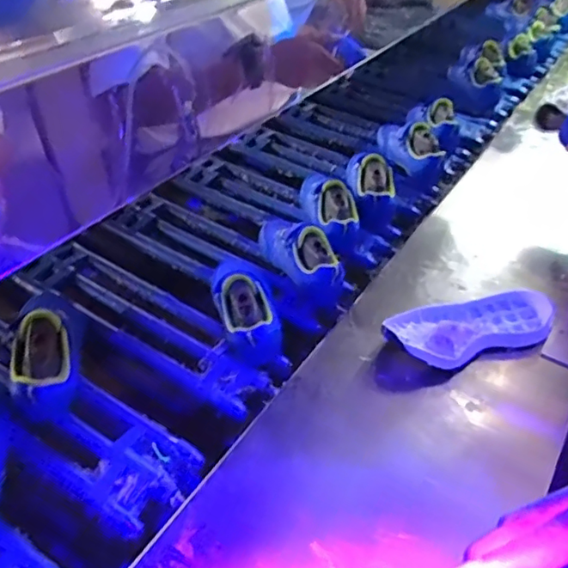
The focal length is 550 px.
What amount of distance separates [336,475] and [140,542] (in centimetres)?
17.0

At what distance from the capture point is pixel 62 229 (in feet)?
4.351

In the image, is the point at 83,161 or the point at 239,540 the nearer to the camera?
the point at 239,540

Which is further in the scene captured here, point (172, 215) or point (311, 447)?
point (172, 215)

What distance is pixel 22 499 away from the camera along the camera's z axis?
1.611ft

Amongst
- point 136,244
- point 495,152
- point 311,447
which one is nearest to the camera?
point 311,447

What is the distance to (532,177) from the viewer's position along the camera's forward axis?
1051mm

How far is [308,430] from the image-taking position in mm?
505

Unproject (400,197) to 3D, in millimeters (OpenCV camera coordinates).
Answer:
(178, -133, 831)

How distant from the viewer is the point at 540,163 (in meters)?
1.008

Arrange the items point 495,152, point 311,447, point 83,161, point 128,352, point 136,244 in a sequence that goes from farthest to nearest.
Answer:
1. point 83,161
2. point 495,152
3. point 136,244
4. point 128,352
5. point 311,447

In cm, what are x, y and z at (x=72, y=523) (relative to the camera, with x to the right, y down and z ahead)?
(-17.6, 20.0, 47.9)

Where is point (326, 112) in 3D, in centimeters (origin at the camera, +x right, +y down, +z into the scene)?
(8.2, -32.7, 103.1)

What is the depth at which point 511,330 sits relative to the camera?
566 mm

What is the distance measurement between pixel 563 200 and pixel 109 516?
1.001 metres

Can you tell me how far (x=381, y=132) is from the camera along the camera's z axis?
0.931 meters

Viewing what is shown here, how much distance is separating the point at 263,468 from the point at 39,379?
21.8 cm

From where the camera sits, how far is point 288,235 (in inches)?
26.39

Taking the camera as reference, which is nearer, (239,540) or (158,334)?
(239,540)

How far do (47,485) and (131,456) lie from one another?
7.3 centimetres

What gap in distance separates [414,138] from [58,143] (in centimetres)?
82.7

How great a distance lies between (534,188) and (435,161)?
355 millimetres

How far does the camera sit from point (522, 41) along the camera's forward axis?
1.176 metres
